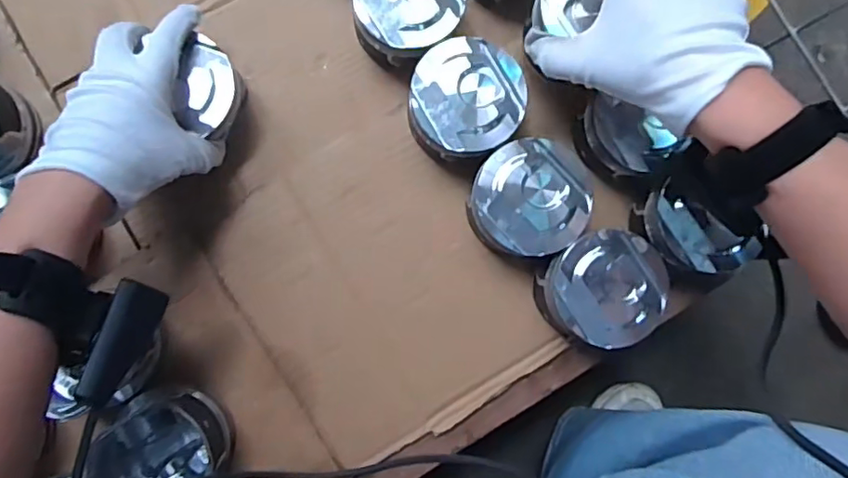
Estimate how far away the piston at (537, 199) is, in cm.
44.3
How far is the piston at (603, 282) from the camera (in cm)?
43.8
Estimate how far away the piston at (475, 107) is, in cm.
44.4
